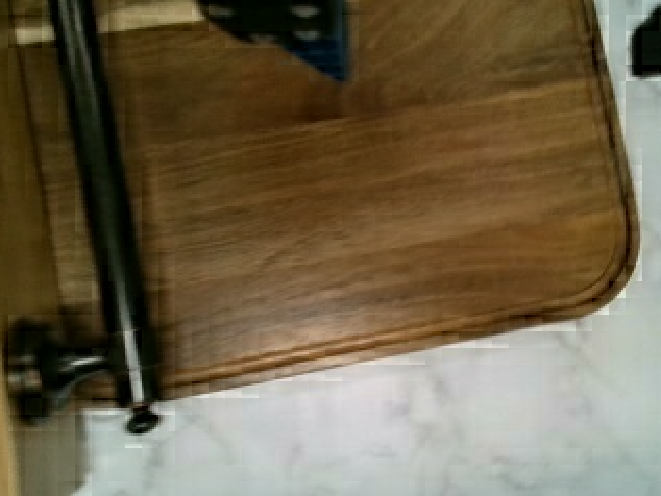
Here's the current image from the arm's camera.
The surface at (x=322, y=111) is at a depth of 15.8 inches.
The 3D distance between the surface at (x=555, y=403) and the surface at (x=591, y=21) comes to 9.8 inches.
The z-distance from the camera to the surface at (x=526, y=372) is 15.9 inches.
From where the picture was taken, the surface at (x=591, y=21) is about 16.3 inches away.
The camera's distance to the surface at (x=415, y=36) comes out to 16.1 inches.
The surface at (x=415, y=36) lies at a distance from the surface at (x=265, y=426) of about 10.3 inches.
